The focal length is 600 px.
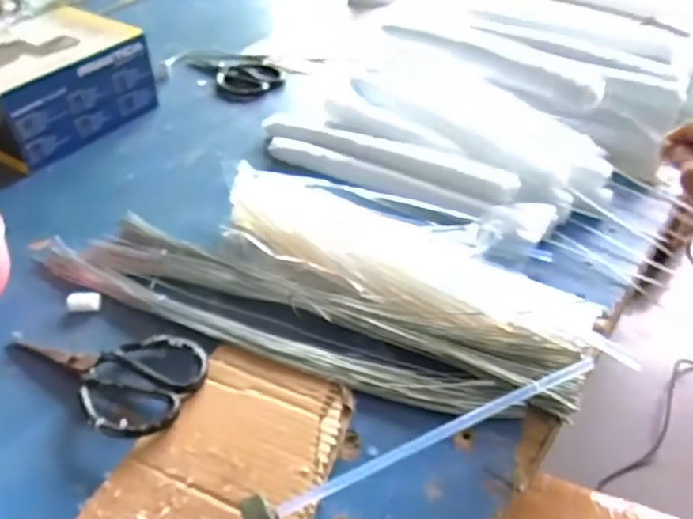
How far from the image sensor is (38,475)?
0.44m

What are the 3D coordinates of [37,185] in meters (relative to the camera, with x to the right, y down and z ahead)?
(-0.379, -0.091, 0.731)

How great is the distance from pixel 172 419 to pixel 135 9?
0.95 meters

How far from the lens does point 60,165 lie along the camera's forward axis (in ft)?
2.49

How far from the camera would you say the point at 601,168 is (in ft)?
2.11

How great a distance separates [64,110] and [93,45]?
3.78 inches

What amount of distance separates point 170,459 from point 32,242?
33.9 centimetres

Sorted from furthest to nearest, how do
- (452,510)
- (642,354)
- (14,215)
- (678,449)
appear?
(642,354) > (678,449) > (14,215) > (452,510)

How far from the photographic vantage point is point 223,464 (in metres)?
0.43

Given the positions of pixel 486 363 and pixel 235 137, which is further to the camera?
pixel 235 137

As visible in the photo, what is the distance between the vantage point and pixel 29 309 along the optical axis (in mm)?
568

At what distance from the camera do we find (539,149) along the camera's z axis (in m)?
0.65

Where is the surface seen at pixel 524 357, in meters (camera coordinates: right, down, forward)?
(0.148, 0.082, 0.498)

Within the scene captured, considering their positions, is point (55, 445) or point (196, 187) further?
point (196, 187)

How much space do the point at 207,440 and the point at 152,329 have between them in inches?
5.45

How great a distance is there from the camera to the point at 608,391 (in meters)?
1.47

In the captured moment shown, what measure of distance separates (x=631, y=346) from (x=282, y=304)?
1.15 m

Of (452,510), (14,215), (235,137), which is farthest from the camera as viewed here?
(235,137)

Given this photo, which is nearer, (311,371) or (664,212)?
(311,371)

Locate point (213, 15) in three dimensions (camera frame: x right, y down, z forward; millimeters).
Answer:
(-257, -472, 1155)

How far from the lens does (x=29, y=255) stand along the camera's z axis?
0.63 meters

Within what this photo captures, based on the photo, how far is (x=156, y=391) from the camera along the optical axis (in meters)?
0.48

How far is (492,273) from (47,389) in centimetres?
39.8
